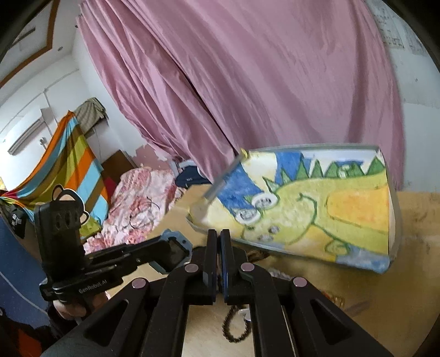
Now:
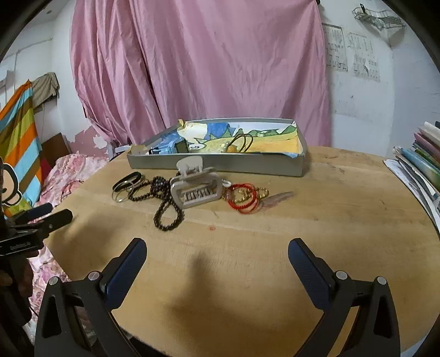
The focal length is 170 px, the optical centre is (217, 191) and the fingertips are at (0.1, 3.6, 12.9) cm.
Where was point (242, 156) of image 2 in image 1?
[322, 261]
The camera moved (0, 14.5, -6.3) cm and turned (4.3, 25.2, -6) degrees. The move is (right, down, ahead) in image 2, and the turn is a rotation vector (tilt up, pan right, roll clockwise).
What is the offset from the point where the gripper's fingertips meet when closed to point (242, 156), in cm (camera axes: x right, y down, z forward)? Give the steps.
In image 1: (322, 261)
Lens distortion: too large to triangulate
Estimated depth ≈ 23.8 cm
Right of the camera ≈ 3.5 cm
Down from the camera ≈ -5.1 cm
From the fingertips = (right, down, depth) − fingertips = (3.5, -5.1, 23.8) − (0.1, 3.6, 12.9) = (3.4, -8.7, 10.9) cm
Between the fingers? no
